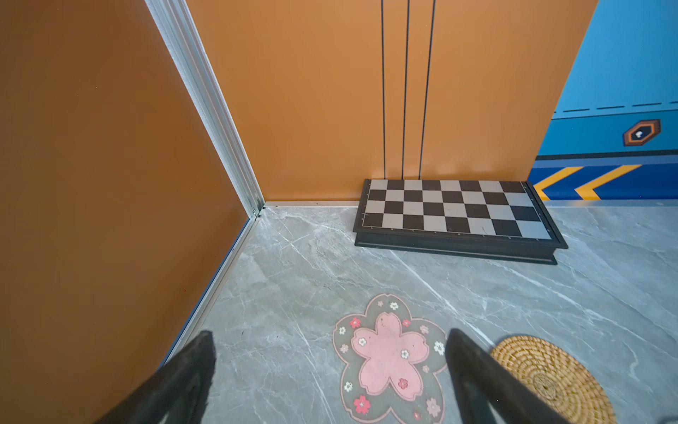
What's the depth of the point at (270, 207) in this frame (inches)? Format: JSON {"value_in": 23.4}
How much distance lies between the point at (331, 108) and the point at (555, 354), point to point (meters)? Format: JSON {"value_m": 0.472}
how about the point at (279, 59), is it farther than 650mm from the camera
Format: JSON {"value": false}
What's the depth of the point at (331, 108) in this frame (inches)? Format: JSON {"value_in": 18.3}
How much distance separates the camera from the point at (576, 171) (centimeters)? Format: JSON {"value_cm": 44.4}
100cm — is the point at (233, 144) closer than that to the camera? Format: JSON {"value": true}
